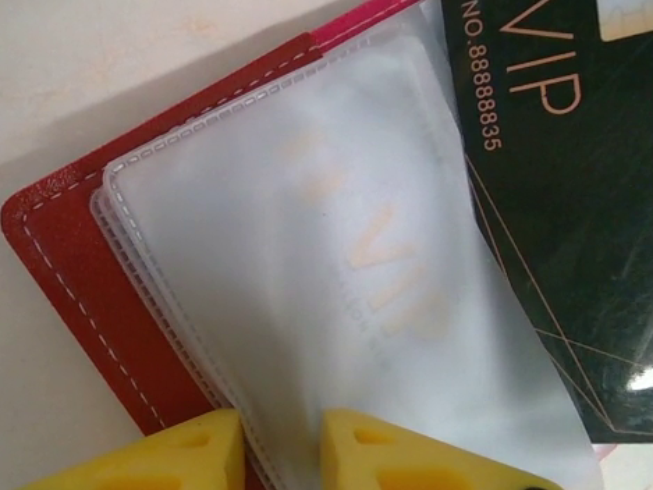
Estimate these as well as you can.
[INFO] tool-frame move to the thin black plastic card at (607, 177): 52 mm to the right, 42 mm up, 14 mm forward
